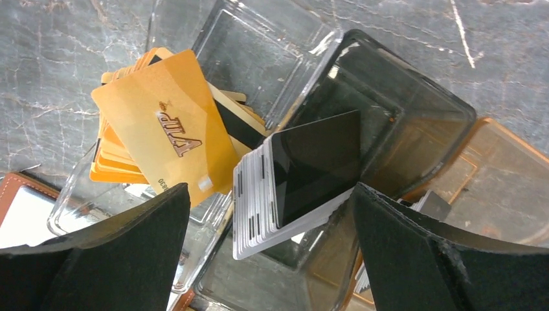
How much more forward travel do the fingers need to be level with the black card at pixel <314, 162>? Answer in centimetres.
Approximately 1.9 cm.
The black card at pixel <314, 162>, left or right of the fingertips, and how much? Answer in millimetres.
26 mm right or so.
